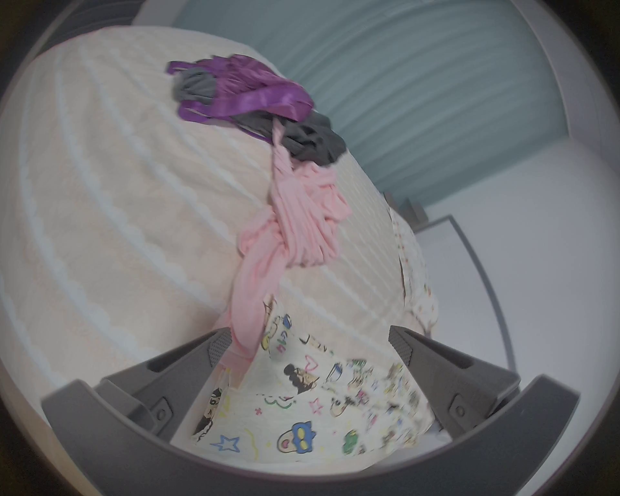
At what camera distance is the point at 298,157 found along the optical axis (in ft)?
1.103

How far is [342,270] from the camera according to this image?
36.4 cm

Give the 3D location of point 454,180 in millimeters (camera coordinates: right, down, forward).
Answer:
(1363, -634, 1213)

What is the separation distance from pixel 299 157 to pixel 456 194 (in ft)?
5.680

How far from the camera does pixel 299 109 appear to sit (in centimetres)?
28.8

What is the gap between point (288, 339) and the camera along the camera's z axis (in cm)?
18.6

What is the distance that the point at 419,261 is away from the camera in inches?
32.85

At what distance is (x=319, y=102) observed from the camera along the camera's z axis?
106.9cm

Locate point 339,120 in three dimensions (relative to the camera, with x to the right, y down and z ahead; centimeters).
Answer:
(23.8, -102.3, 113.6)

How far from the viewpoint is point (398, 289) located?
627 mm

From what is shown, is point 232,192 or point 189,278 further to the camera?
point 232,192

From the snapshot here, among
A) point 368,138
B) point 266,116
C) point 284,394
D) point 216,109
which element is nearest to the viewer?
point 284,394

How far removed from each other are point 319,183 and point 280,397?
361 millimetres

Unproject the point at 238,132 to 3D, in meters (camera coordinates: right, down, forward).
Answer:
(-0.144, -0.232, 0.281)

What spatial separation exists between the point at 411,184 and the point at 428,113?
0.668 meters

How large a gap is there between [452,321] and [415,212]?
1042mm

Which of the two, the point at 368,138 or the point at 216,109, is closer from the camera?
the point at 216,109

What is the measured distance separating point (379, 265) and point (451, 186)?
1471 millimetres

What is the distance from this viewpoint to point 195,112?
0.203 meters

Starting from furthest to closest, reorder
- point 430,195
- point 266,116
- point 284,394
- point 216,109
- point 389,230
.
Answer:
point 430,195
point 389,230
point 266,116
point 216,109
point 284,394

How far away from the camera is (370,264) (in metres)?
0.503

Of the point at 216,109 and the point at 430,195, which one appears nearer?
the point at 216,109

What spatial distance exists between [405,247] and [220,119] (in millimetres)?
960
